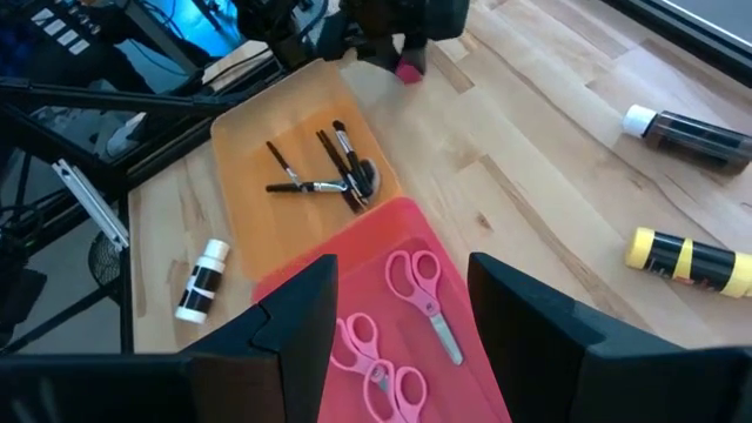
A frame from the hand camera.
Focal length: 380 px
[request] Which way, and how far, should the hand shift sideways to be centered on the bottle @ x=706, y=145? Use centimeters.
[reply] 27 centimetres right or so.
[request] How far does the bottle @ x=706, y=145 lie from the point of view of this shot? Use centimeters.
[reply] Maybe 32 centimetres.
